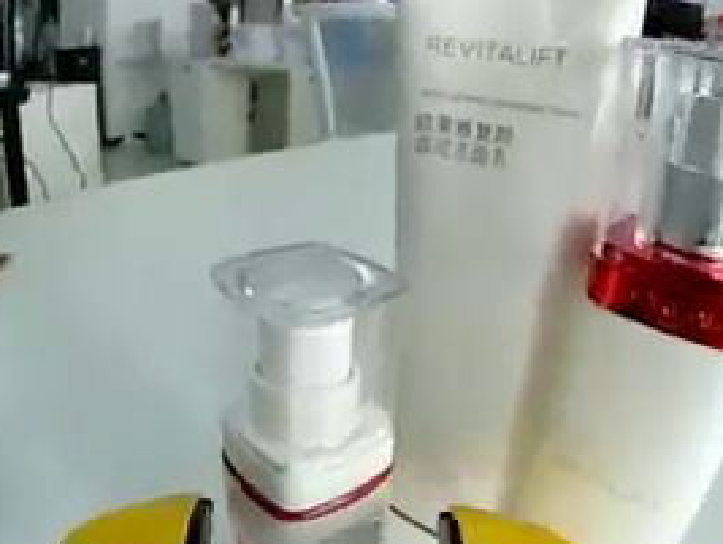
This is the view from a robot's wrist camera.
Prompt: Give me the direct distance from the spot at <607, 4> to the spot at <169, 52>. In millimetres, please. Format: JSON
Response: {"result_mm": 4046}

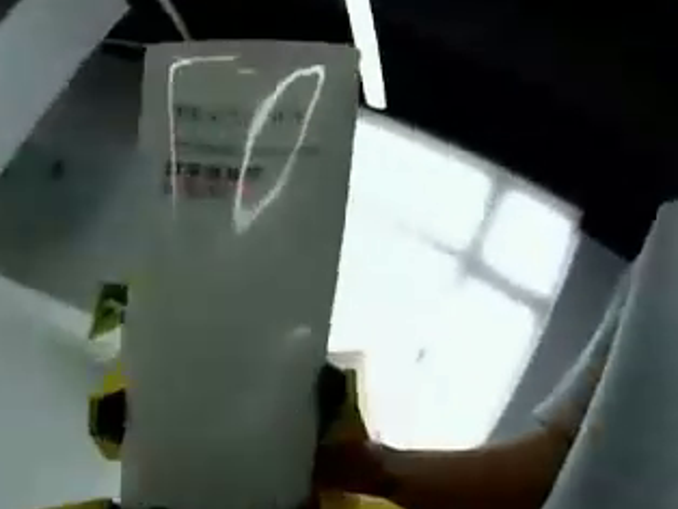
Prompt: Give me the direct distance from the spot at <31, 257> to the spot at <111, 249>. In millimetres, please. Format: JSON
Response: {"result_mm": 693}

